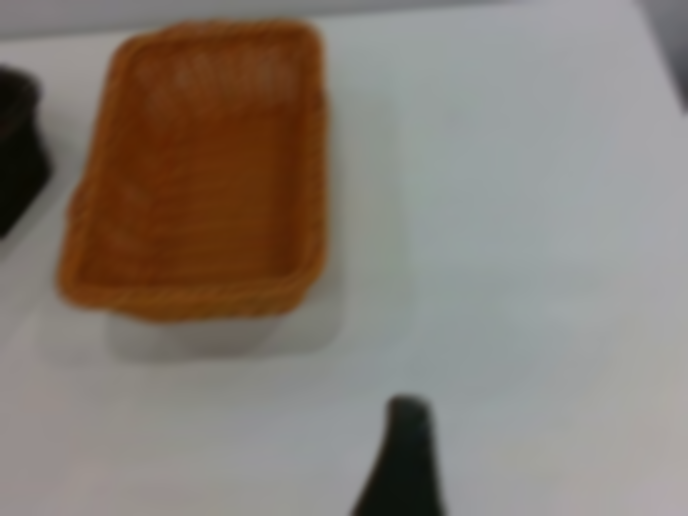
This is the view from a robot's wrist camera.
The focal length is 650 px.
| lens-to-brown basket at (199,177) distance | 62.9 centimetres |
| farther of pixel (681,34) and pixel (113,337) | Pixel (681,34) |
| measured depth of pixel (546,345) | 51.2 centimetres |
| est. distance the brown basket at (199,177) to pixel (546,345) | 35.0 centimetres |
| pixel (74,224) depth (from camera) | 50.2 centimetres |
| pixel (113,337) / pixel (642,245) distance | 44.9 centimetres |
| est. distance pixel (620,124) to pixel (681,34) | 25.3 centimetres |
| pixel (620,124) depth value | 63.1 centimetres |
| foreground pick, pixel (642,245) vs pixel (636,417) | Pixel (636,417) |
